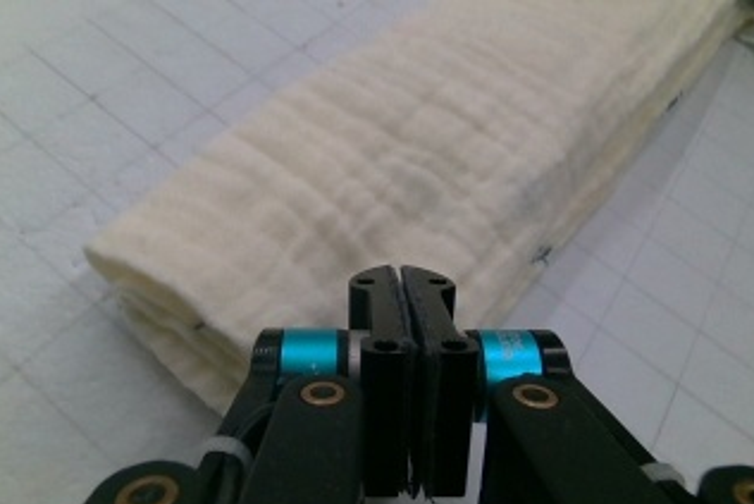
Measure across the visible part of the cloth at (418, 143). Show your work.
Real size ≈ 7.6 cm
Endpoints: (363, 48), (512, 302)
Size in the image = √((512 − 363)² + (302 − 48)²) = 294 px
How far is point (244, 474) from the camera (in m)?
0.060
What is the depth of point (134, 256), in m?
0.089
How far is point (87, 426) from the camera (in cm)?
10.3
